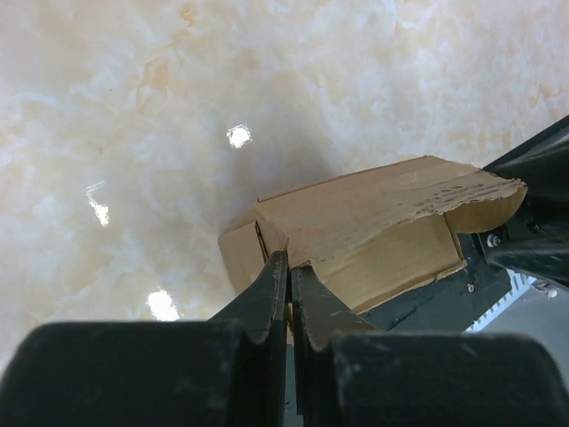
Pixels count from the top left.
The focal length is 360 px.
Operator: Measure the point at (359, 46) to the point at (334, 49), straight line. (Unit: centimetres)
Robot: Approximately 2.5 cm
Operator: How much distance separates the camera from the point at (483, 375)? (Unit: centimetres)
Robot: Approximately 3.1 cm
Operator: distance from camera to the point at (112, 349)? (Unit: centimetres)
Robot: Approximately 3.3 cm
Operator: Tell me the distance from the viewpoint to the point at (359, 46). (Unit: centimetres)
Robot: Approximately 29.8 cm
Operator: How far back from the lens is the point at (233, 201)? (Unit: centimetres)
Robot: Approximately 26.1 cm
